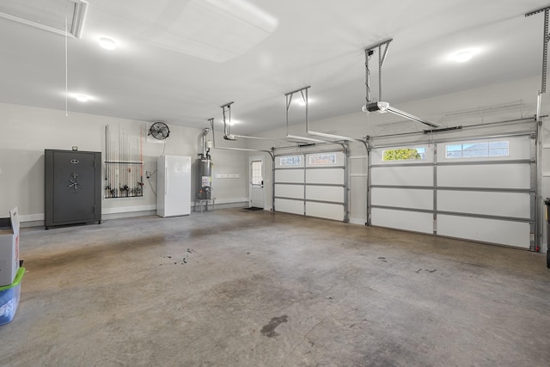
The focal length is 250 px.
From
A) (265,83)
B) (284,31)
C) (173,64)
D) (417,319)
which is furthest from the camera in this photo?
(265,83)

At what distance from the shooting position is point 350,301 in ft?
7.99

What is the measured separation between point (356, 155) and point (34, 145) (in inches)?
302

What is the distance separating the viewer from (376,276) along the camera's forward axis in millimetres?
3043

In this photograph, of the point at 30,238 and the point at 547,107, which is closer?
the point at 547,107

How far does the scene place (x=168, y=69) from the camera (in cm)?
367

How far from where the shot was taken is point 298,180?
7.84 m

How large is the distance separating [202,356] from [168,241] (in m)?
3.30

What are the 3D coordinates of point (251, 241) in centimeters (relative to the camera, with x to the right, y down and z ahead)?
(-44, 108, 466)

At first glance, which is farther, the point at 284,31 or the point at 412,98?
the point at 412,98

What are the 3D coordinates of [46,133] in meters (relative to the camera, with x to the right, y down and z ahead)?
(-5.41, -1.18, 5.91)

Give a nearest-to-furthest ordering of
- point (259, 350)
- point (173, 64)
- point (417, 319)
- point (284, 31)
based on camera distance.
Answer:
point (259, 350)
point (417, 319)
point (284, 31)
point (173, 64)

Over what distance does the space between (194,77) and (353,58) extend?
7.99 ft

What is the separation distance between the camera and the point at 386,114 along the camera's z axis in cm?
569

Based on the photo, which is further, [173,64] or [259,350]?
[173,64]

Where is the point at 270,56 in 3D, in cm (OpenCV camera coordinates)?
(-6, -167, 328)

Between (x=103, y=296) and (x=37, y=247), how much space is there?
112 inches

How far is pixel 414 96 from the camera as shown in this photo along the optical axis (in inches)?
197

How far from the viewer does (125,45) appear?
300 cm

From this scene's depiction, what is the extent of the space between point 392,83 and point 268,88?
7.02ft

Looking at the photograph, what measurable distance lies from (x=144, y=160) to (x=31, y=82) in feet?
10.8

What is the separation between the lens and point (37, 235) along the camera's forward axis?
4.97 metres

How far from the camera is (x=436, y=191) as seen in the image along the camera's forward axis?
5047 mm
